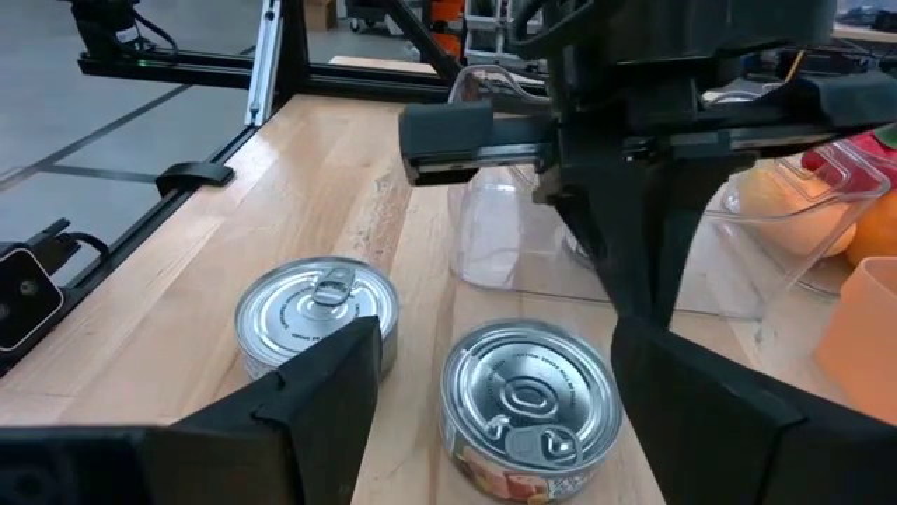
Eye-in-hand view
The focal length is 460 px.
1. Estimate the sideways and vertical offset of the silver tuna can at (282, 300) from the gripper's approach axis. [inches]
4in left and 2in down
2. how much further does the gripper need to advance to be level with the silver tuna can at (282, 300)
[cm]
13cm
